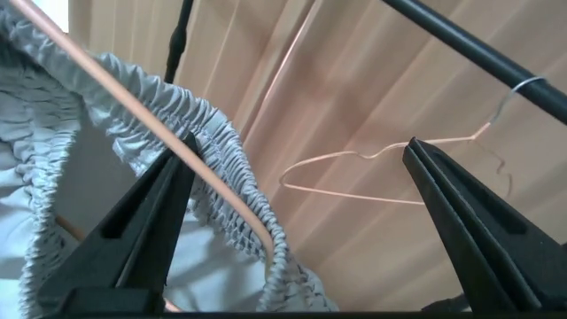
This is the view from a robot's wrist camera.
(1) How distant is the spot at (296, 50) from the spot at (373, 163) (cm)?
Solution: 33.3 centimetres
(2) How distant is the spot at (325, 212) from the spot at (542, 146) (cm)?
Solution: 50.9 centimetres
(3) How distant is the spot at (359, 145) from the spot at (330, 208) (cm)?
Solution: 22.2 centimetres
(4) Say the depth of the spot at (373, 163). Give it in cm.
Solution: 70.2 centimetres
